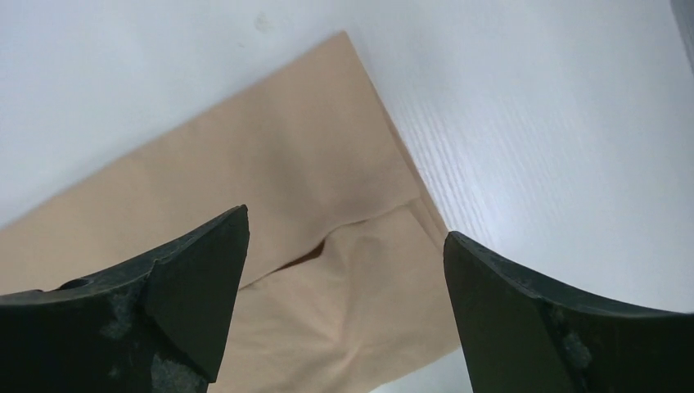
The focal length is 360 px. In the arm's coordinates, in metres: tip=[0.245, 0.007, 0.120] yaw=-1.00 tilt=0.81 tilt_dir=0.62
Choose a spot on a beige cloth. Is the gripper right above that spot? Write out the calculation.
Beige cloth: pixel (343, 322)
Going straight down, the gripper lands at: (352, 209)
Gap right in the picture: about -0.008 m
Gap up in the picture: about -0.086 m
Picture right, in the arm's axes = (cos(yaw), sin(yaw)) = (cos(-1.00), sin(-1.00)) = (0.540, -0.841)
Picture up, in the arm's axes = (-sin(yaw), cos(yaw)) = (0.841, 0.540)
Move = gap right * picture right + gap up * picture up = -0.008 * (0.540, -0.841) + (-0.086) * (0.841, 0.540) = (-0.077, -0.040) m
Goal = tip + move = (0.245, 0.007) + (-0.077, -0.040) = (0.168, -0.033) m
Length of the move = sqrt((-0.077)^2 + (-0.040)^2) = 0.087 m
Lined up (within 0.02 m)? 0.087 >= 0.02, so no
